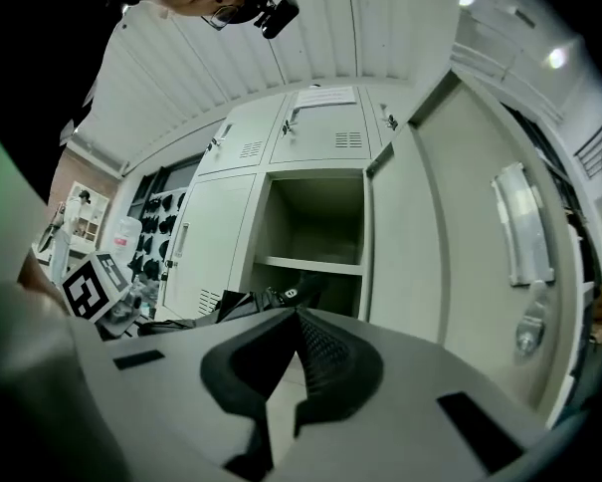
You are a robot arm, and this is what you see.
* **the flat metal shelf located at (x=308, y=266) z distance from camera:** 331 mm.
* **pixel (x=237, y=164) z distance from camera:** 404 mm.
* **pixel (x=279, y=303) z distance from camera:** 205 mm.
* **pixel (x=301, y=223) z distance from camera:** 751 mm.
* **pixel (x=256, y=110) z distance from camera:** 490 mm.
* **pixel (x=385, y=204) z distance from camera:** 241 mm.
